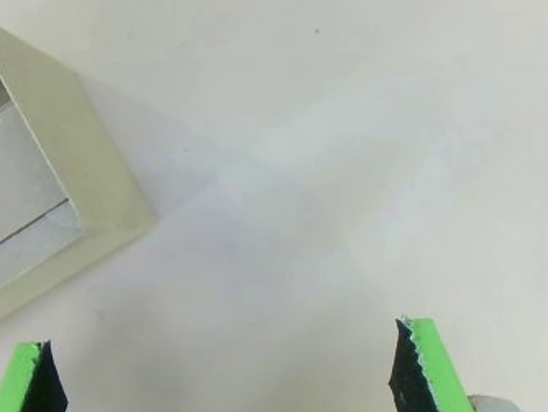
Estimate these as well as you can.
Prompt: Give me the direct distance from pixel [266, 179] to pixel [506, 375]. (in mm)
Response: The distance is about 133 millimetres.

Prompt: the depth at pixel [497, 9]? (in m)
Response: 0.243 metres from the camera.

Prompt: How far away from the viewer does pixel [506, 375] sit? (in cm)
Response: 23.7 centimetres.

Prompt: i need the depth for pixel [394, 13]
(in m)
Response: 0.245 metres.

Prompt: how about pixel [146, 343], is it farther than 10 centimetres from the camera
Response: yes

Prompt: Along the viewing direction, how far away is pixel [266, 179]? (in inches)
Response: Its depth is about 9.6 inches.

